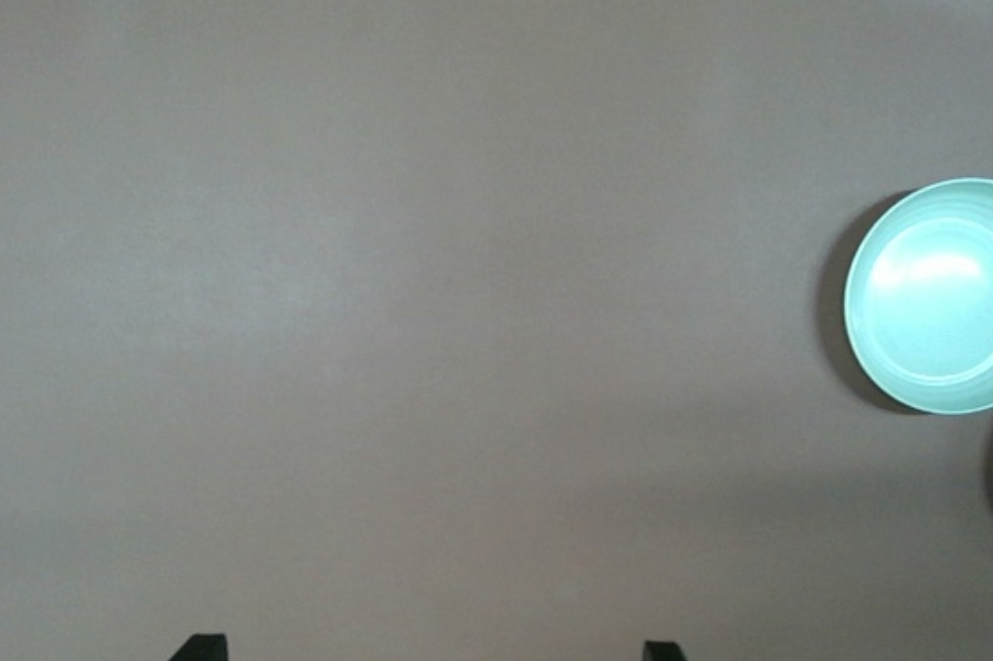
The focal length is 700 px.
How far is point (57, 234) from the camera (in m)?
0.61
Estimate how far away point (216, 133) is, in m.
0.60
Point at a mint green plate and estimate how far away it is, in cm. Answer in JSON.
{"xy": [952, 274], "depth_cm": 60.4}
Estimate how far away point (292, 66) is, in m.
0.59
